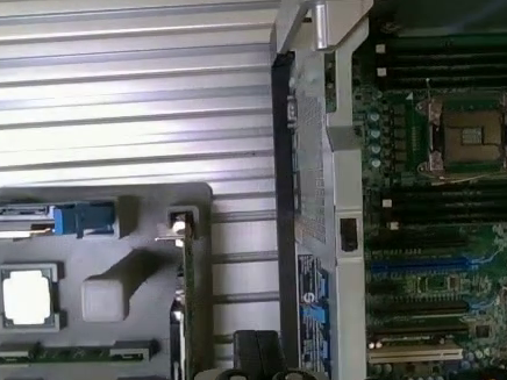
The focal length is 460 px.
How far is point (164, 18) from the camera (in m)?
0.43
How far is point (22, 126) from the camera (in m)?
0.44
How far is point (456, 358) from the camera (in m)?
0.41
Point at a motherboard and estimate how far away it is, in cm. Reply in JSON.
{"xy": [473, 124], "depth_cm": 41.2}
